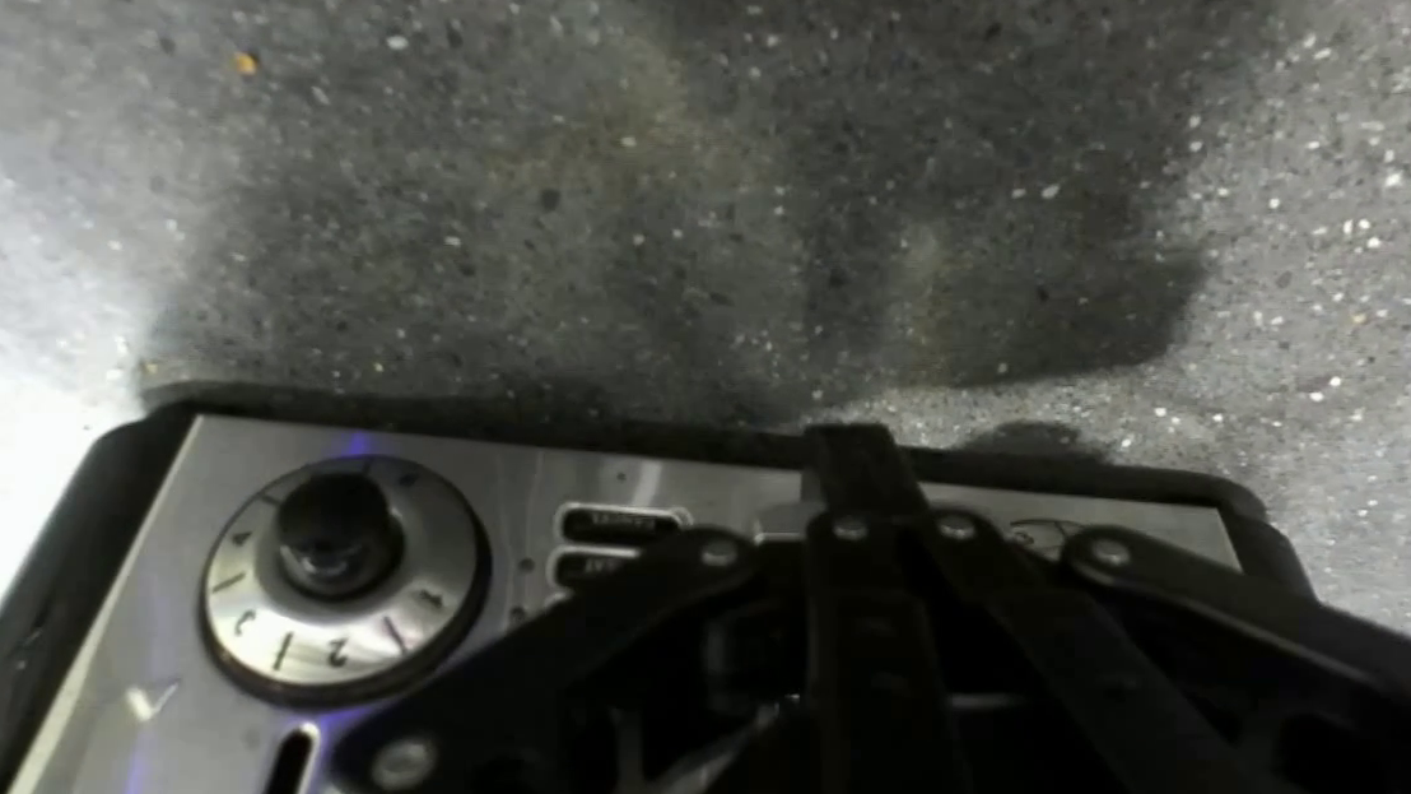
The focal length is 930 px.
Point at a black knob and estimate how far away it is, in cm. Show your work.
Location: (336, 524)
Edge pixels: (307, 480), (362, 590)
Size in the image = √((362 − 307)² + (590 − 480)²) = 123 px
Real size ≈ 2.1 cm
Distance from the camera = focal length × real size ÷ size in the image = 930 × 2.1 ÷ 123 = 15.9 cm
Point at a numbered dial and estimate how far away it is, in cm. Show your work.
Location: (307, 639)
Edge pixels: (202, 589), (480, 559)
Size in the image = √((480 − 202)² + (589 − 559)²) = 280 px
Real size ≈ 4.8 cm
Distance from the camera = focal length × real size ÷ size in the image = 930 × 4.8 ÷ 280 = 15.9 cm
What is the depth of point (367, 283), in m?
0.182
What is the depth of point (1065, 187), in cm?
16.1
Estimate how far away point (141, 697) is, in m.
0.156
